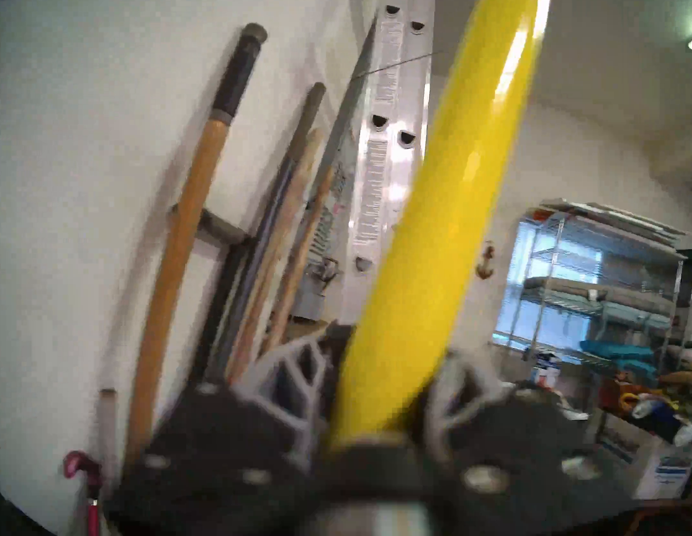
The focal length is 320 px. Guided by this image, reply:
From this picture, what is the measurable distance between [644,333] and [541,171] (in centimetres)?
167.0

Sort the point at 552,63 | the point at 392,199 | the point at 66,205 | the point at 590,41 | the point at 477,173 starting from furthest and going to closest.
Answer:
the point at 552,63, the point at 590,41, the point at 392,199, the point at 66,205, the point at 477,173

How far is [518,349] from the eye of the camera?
8.145 feet

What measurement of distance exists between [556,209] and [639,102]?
1343 mm

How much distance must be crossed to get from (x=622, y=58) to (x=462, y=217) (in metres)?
3.078

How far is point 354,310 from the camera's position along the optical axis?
62.5 centimetres

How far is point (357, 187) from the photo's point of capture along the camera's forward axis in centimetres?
62.8

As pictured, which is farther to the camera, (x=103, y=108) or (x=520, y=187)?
(x=520, y=187)

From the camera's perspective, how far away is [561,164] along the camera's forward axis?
103.42 inches

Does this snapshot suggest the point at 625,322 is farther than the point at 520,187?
No

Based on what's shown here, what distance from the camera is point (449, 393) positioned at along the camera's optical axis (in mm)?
82

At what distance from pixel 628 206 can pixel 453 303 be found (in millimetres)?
3632

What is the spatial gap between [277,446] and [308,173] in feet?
2.559

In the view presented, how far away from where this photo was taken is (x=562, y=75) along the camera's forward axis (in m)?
2.224

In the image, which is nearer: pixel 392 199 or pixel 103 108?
pixel 103 108

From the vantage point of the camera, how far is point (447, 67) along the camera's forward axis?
2669mm

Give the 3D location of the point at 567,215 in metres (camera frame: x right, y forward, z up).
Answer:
(1.679, 2.143, 0.385)

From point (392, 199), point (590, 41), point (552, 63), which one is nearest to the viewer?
point (392, 199)

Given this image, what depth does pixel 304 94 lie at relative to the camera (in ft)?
2.519

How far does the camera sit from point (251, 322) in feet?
2.203

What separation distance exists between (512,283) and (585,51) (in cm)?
199.5

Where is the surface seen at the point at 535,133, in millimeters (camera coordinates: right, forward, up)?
(1821, 2683, 1283)

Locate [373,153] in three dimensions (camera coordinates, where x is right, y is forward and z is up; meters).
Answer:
(0.056, 0.631, 0.237)
